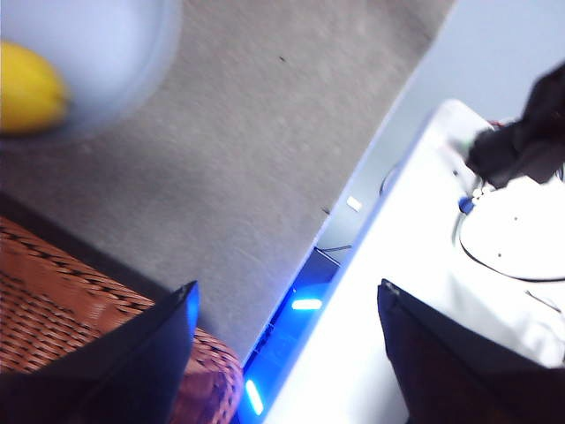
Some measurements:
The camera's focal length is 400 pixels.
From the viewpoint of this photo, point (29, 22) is thirty-three centimetres away.
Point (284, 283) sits thirty-seven centimetres from the camera.
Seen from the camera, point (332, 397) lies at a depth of thirty-seven centimetres.
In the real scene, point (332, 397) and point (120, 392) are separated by thirty-five centimetres, point to point.
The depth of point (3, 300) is thirty centimetres.
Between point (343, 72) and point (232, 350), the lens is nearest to point (232, 350).
